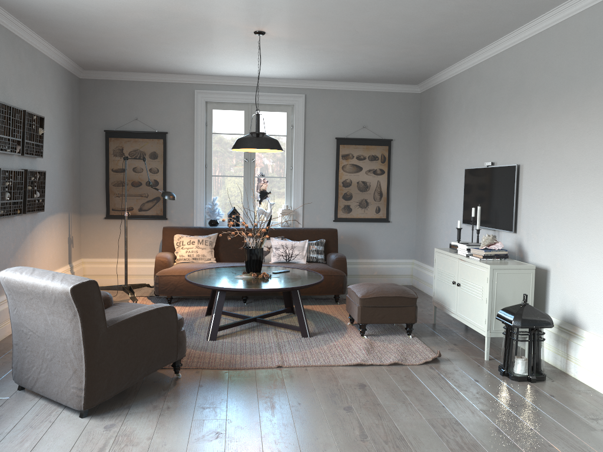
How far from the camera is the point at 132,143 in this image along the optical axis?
21.9 ft

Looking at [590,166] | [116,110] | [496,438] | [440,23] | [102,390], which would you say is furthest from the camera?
[116,110]

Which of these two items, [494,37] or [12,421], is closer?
[12,421]

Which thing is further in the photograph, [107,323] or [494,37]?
[494,37]

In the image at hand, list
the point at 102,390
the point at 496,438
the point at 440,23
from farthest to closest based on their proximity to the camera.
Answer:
the point at 440,23 → the point at 102,390 → the point at 496,438

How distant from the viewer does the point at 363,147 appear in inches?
278

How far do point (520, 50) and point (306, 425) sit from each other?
12.1 feet

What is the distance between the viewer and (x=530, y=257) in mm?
4429

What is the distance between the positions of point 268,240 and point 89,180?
8.17 feet

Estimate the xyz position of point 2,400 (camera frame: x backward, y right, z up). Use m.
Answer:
(-3.18, -1.82, -1.08)

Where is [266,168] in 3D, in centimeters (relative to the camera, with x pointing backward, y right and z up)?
(-701, -47, 73)

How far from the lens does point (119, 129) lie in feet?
22.0

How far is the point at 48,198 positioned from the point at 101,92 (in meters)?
1.77

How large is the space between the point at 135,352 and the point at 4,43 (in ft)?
10.0

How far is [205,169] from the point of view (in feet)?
22.7

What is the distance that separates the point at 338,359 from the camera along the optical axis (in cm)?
402

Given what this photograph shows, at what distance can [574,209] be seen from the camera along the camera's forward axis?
3.86 m

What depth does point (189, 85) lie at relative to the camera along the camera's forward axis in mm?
6766

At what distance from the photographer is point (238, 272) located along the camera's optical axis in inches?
202

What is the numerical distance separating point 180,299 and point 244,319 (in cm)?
131

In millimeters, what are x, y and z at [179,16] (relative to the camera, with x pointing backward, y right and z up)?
(-4374, -1023, 1725)

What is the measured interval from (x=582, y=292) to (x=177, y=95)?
5173 mm
